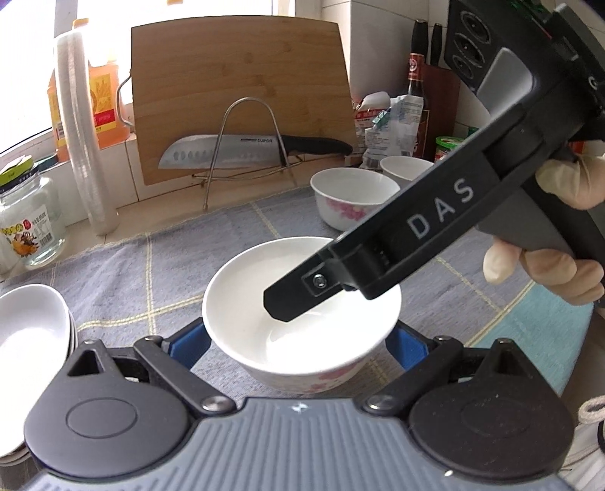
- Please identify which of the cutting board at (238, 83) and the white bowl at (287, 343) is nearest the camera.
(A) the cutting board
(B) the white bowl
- (B)
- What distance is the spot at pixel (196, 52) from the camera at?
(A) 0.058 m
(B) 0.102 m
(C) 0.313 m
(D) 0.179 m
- (C)
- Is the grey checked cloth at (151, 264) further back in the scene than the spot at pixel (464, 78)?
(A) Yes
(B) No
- (A)
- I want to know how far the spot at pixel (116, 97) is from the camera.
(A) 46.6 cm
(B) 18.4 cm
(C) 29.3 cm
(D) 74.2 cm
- (C)
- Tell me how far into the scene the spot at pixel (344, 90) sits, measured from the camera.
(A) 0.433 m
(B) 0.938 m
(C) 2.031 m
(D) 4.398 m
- (A)
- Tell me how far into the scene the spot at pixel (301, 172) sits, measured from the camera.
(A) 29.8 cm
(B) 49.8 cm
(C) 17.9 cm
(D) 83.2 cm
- (B)
